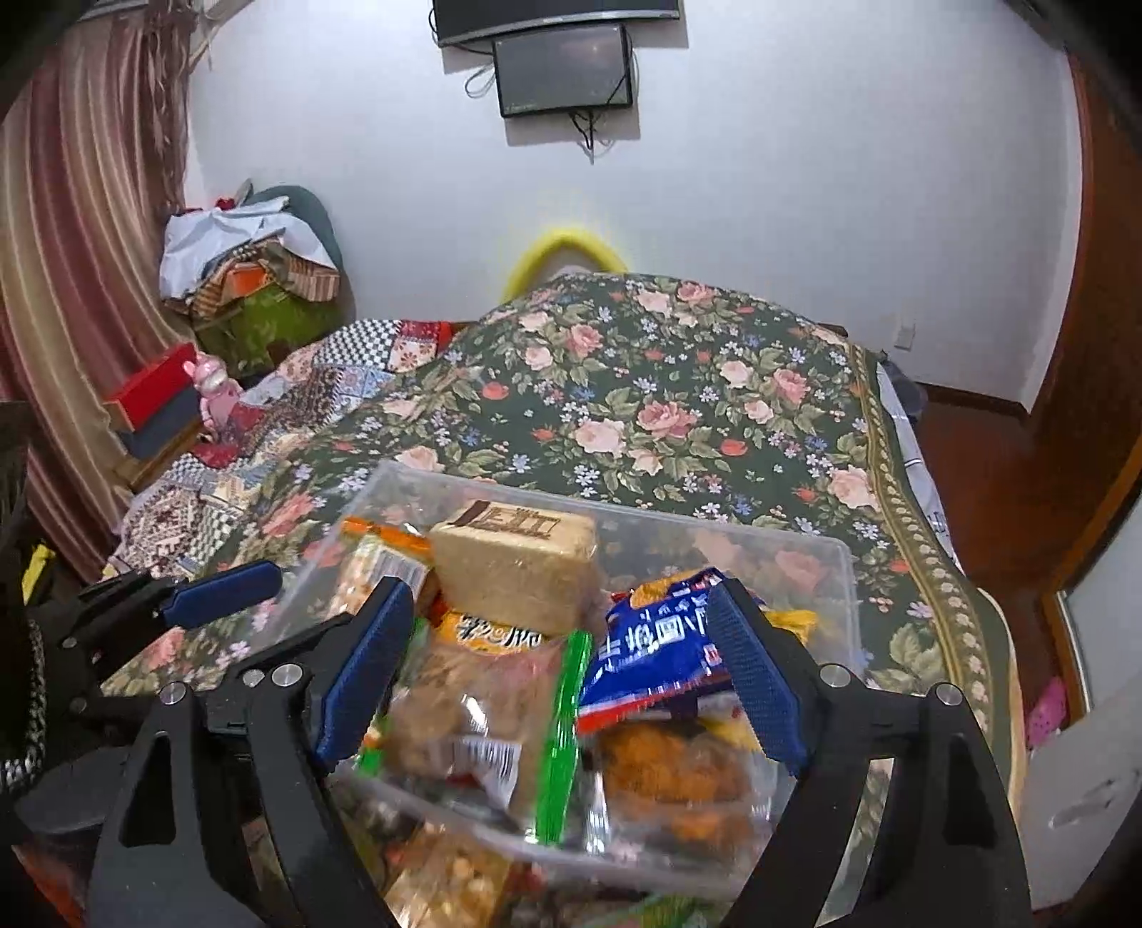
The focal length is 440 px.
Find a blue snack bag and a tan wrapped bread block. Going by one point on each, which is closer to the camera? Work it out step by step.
Blue snack bag: pixel (661, 650), depth ~ 15.5 cm
Tan wrapped bread block: pixel (518, 572), depth ~ 19.2 cm
Compare the depths: 15.5 < 19.2
Closer to the camera: blue snack bag
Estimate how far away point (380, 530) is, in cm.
20.7
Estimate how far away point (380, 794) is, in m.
0.115
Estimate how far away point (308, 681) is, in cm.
6.9
